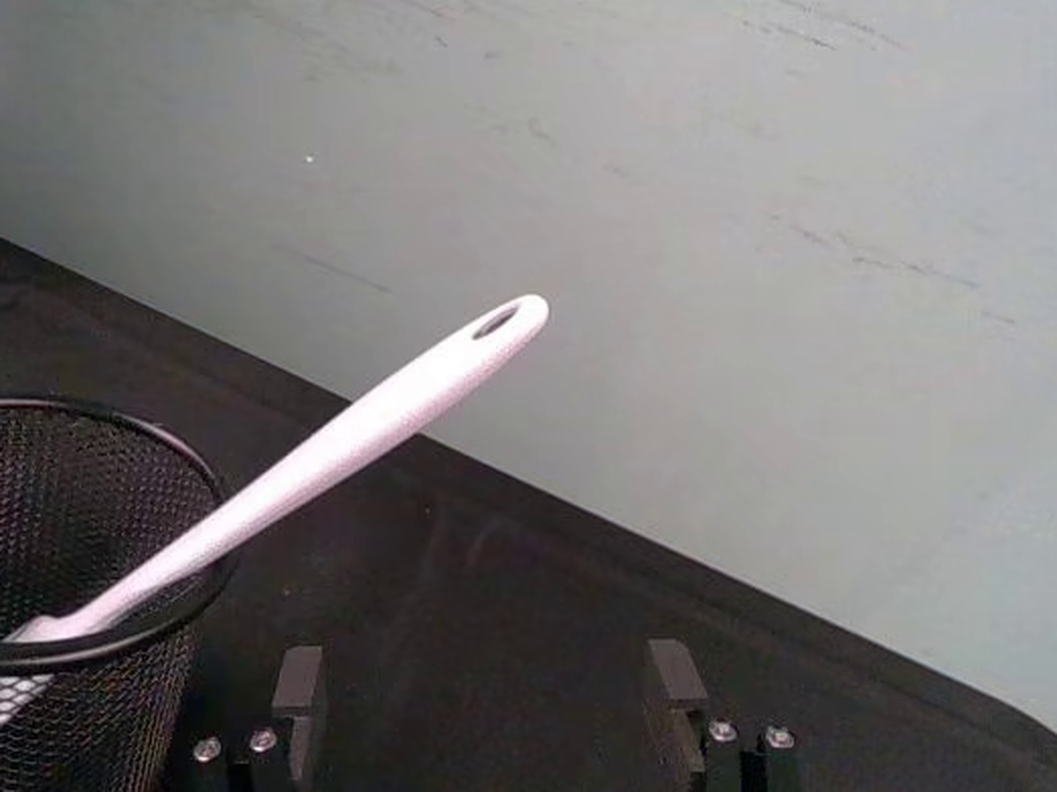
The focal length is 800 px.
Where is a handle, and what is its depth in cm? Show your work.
Location: (446, 373)
Opposite edges: (290, 452), (319, 493)
Size in the image = sqrt((319 - 290)**2 + (493 - 452)**2) = 50 px
Actual size ~ 1.1 cm
Distance from the camera = focal length * actual size / size in the image = 800 * 1.1 / 50 = 17.6 cm
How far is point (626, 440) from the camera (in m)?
0.747
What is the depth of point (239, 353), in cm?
44.8
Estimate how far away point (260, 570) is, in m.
0.328
